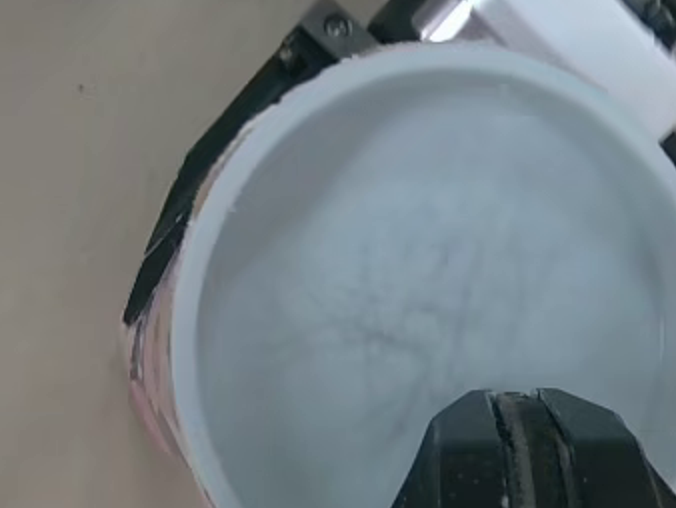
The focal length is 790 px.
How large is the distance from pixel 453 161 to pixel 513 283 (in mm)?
19

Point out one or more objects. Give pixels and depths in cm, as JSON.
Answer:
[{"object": "cloudy white round lid", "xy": [409, 313], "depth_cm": 10.4}]

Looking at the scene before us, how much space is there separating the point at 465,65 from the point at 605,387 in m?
0.05

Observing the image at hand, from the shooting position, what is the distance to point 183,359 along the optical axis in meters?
0.09

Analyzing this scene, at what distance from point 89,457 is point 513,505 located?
16.4cm

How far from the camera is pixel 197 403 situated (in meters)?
0.09

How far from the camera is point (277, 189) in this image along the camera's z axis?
0.10 meters

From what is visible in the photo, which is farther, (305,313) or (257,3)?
(257,3)

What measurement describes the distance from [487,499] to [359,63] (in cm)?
5.1

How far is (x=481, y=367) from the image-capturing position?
0.342 feet

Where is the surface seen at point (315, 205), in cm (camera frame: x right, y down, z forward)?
(-0.3, -0.6, 10.0)

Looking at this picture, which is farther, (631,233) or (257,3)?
(257,3)

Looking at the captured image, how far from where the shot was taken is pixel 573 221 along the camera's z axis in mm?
105

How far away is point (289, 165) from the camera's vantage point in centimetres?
9.6

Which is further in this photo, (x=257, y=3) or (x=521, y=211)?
(x=257, y=3)

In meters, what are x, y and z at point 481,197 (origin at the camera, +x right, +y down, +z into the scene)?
(0.019, -0.008, 0.104)

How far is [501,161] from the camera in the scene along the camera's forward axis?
0.10 metres

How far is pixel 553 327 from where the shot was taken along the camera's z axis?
106mm
